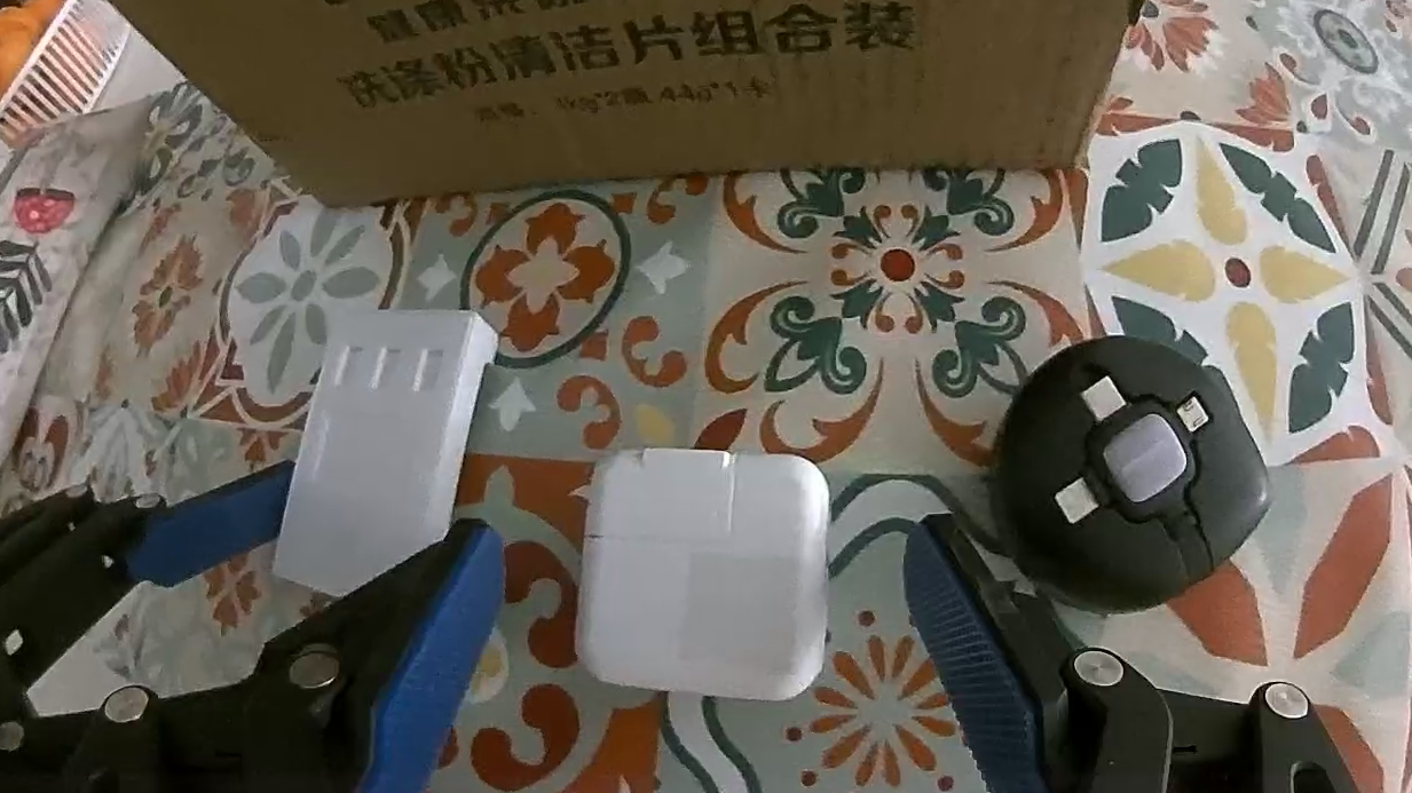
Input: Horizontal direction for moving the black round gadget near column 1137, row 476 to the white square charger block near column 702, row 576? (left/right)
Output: left
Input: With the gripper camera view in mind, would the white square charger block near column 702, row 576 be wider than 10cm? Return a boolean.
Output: False
